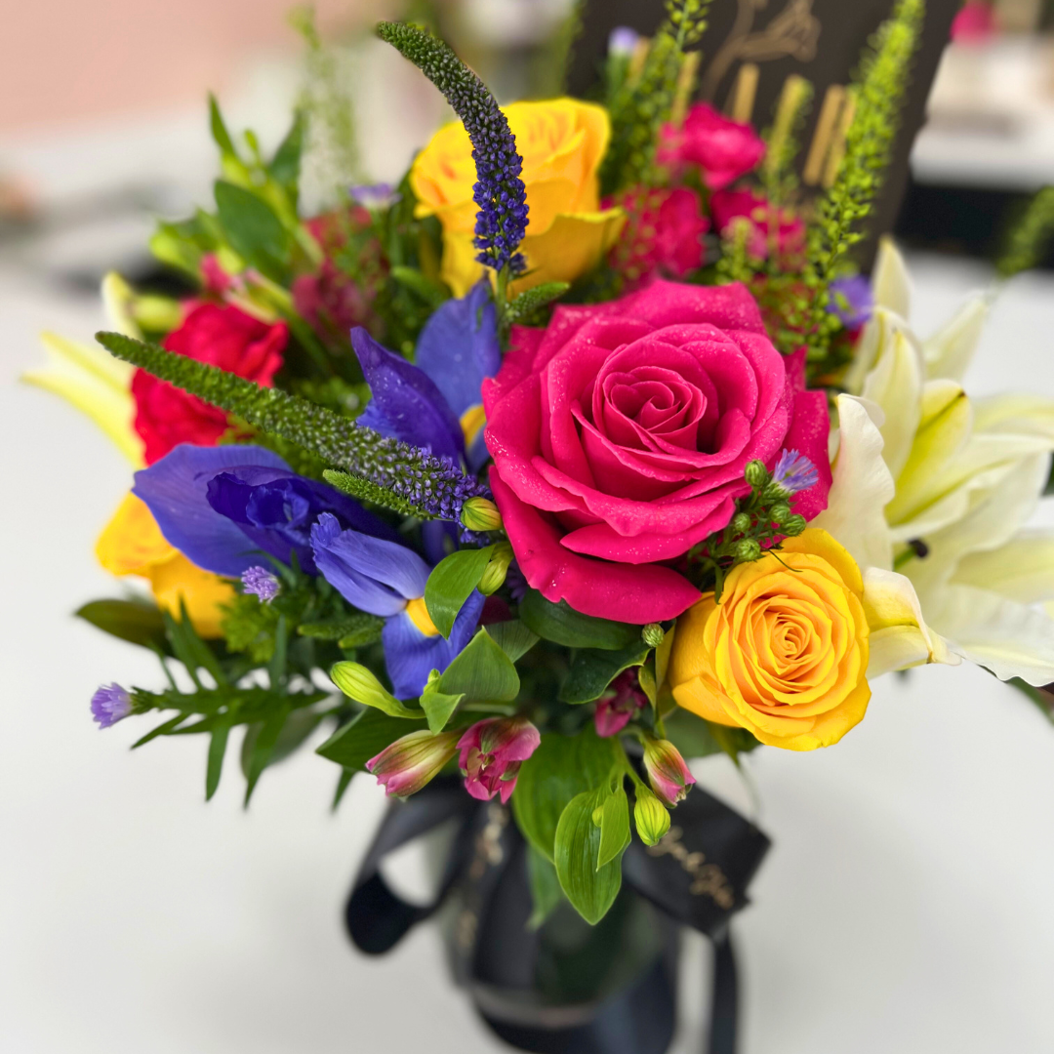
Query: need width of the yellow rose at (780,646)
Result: around 0.056 m
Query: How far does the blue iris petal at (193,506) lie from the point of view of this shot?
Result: around 0.389 m
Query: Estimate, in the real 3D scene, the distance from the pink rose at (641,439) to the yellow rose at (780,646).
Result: around 0.066 m
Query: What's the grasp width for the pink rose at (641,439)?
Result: around 0.094 m
